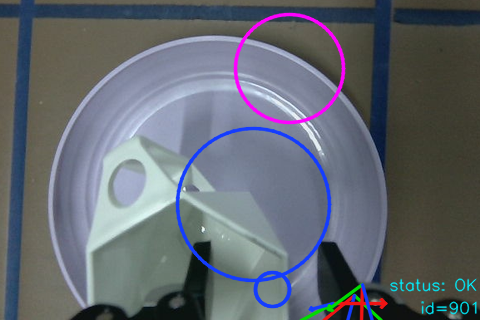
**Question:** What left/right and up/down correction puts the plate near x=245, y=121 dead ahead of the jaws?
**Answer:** Slide 0.8 centimeters to the left and 4.9 centimeters up.

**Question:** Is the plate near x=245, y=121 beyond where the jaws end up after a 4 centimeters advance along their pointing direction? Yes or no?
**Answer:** yes

